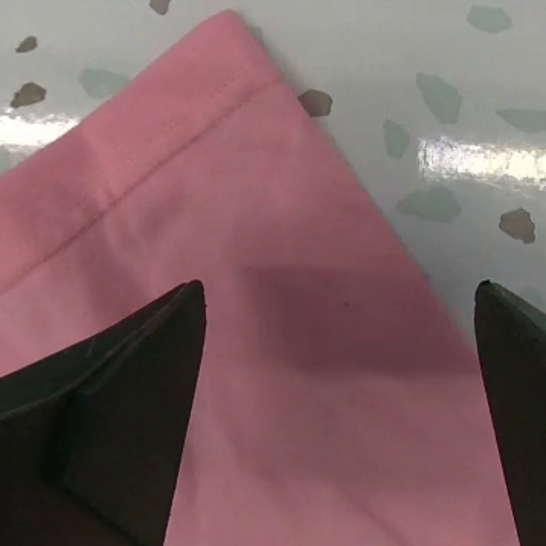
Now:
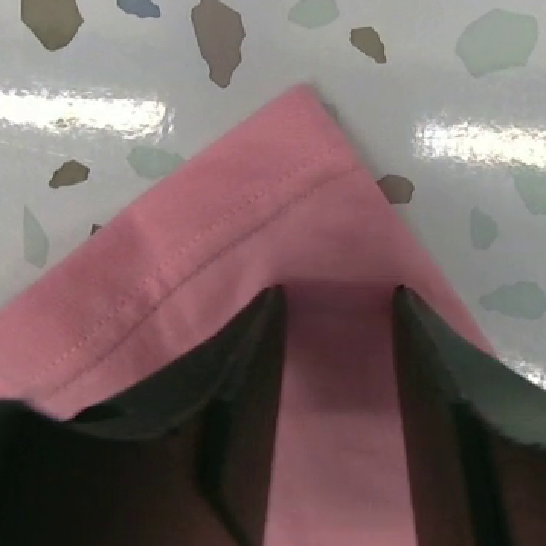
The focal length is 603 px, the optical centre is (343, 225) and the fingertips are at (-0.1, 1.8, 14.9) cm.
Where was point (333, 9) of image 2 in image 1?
out of view
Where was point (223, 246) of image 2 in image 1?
[163, 158]
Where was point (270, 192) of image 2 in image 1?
[204, 108]
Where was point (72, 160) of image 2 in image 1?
[31, 83]
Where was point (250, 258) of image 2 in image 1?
[188, 168]
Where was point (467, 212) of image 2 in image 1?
[381, 123]
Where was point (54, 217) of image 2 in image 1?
[15, 133]
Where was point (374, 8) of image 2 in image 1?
out of view
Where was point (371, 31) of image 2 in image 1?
out of view
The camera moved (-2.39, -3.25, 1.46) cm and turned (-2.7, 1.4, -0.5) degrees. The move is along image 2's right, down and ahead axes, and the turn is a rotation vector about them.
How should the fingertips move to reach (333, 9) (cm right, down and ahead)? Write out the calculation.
In image 1: out of view, so can't triangulate
Estimated depth ≈ 14.0 cm
Right of the camera = (x - centre x) * depth / focal length = (333 - 343) * 14.0 / 603 = -0.2 cm
Down from the camera = (y - centre y) * depth / focal length = (9 - 225) * 14.0 / 603 = -5.0 cm
From the fingertips = (right, down, depth) - fingertips = (-0.2, -5.0, 14.0) - (-0.1, 1.8, 14.9) = (-0.1, -6.8, -0.9) cm
Would the fingertips close on that exact spot? no
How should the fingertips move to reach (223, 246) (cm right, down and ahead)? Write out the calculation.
In image 1: (163, 158)
Lens distortion: small
Corrected for the turn = (163, 158) rotated by (2.7, -1.4, 0.5) degrees = (146, 127)
Shift in y = 127 - 246 = -119 px
Pixels from centre = 127 - 225 = -98 px
Depth = (focal length * move down - pixels from centre * move ahead) / shift = (603 * (-3.25) - (-98) * 1.46) / (-119) = (-1959.75 - (-143.08)) / (-119) = -1816.67 / (-119) = 15.3 cm
Right of the camera = (x - centre x) * depth / focal length = (223 - 343) * 15.3 / 603 = -3.0 cm
Down from the camera = (y - centre y) * depth / focal length = (246 - 225) * 15.3 / 603 = 0.5 cm
From the fingertips = (right, down, depth) - fingertips = (-3.0, 0.5, 15.3) - (-0.1, 1.8, 14.9) = (-2.9, -1.3, 0.4) cm
Would the fingertips close on that exact spot? maybe
